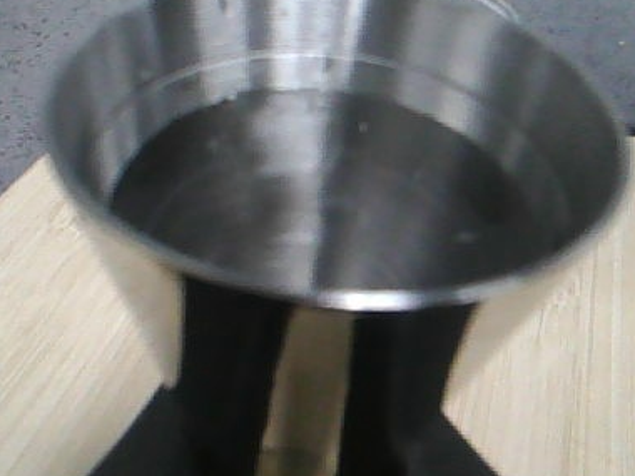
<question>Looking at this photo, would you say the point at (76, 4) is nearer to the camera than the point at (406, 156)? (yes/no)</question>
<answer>no</answer>
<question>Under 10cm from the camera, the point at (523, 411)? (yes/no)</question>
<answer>no</answer>
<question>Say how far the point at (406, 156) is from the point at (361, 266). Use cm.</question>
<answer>1.3</answer>
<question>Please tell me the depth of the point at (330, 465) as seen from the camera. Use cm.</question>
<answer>7.5</answer>
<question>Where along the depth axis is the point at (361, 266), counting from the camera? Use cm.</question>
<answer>9.0</answer>
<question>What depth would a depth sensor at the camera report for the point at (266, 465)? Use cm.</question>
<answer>7.6</answer>
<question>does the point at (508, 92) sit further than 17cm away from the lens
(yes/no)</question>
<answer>no</answer>
